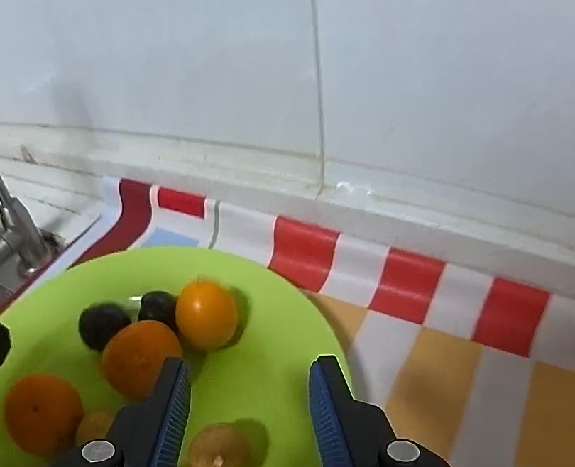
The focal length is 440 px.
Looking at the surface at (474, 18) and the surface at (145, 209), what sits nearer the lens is the surface at (474, 18).
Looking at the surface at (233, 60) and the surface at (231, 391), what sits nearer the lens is the surface at (231, 391).
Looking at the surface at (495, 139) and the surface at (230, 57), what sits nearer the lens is the surface at (495, 139).
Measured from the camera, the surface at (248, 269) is 24.9 centimetres away.
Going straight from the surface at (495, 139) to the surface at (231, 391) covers 18.4 centimetres.
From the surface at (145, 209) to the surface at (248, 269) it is 11.7 centimetres.
